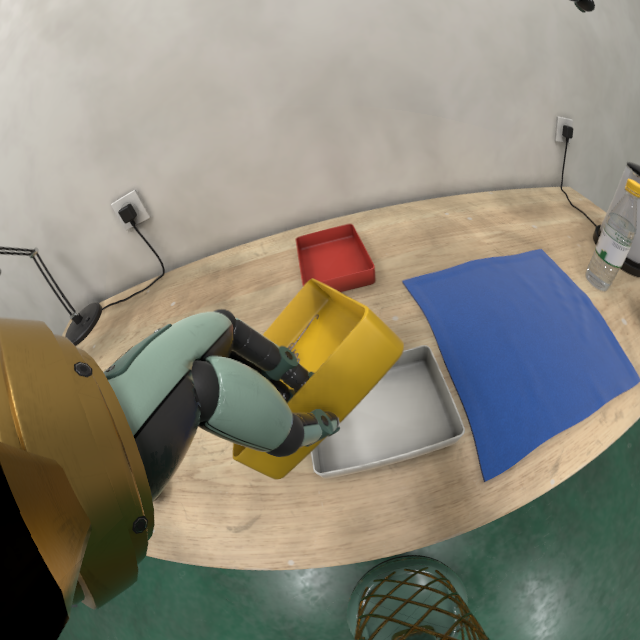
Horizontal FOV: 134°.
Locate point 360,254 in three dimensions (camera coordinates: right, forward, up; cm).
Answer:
(7.7, 50.6, 12.4)

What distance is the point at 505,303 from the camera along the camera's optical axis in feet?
1.18

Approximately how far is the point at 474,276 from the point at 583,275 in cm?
25.9

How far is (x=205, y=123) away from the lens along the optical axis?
0.43 metres

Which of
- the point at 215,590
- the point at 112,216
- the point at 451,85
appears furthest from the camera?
the point at 215,590

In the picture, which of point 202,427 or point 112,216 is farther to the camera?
point 112,216

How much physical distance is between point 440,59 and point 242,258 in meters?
0.66

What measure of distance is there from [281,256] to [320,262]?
100 millimetres

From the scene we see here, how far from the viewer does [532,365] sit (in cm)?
28.5

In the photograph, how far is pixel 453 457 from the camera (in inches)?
9.84

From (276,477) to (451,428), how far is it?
213 mm

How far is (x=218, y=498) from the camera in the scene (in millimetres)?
269

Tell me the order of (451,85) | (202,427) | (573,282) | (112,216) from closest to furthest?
(202,427) < (573,282) < (451,85) < (112,216)

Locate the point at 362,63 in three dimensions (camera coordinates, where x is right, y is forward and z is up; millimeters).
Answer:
(85, 374, 515)

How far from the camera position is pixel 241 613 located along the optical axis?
61.4 centimetres

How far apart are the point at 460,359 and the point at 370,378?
236mm

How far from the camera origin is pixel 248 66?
354 millimetres

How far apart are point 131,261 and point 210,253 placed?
239 mm

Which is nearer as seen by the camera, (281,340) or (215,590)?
(281,340)

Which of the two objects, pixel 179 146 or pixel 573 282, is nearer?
pixel 573 282

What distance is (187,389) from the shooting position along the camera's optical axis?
64 millimetres

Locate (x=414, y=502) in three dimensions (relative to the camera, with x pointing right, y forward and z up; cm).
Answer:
(9.8, 23.0, -19.0)

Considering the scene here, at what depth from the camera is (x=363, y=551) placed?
8.10 inches
